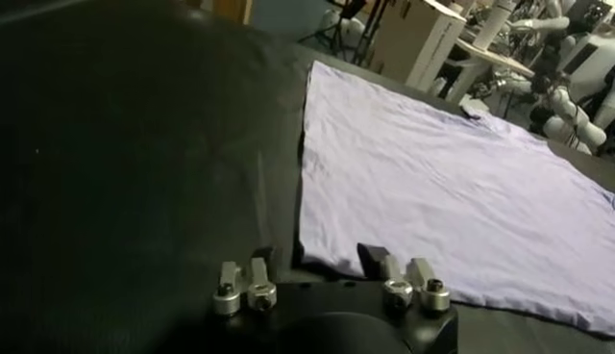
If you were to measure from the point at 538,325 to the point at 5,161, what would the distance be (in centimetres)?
42.7

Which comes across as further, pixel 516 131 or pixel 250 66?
pixel 516 131

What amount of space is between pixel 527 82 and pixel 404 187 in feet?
7.773

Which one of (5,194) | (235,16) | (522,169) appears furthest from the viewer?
(235,16)

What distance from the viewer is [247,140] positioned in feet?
1.065

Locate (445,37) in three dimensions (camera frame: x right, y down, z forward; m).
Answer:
(0.539, -0.548, 1.228)

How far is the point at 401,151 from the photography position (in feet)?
1.354

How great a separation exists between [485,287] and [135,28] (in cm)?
52.0

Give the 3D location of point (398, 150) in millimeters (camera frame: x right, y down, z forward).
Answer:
(118, -36, 413)

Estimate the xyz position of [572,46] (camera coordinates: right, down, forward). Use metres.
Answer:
(1.535, -0.760, 1.814)

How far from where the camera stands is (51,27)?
362mm

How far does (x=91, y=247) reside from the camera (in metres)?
0.190

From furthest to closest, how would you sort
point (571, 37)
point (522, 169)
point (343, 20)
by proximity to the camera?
point (343, 20), point (571, 37), point (522, 169)

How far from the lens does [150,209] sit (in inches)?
8.83

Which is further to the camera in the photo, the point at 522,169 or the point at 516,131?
the point at 516,131

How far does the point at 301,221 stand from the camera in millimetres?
261

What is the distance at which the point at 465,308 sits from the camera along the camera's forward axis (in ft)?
0.824

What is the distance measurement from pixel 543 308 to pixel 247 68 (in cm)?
44.1

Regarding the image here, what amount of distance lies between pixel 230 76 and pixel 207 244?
27.3cm

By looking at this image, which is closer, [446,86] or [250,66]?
[250,66]

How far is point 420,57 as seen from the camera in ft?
4.185

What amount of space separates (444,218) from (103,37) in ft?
1.488

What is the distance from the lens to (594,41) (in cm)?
169.2
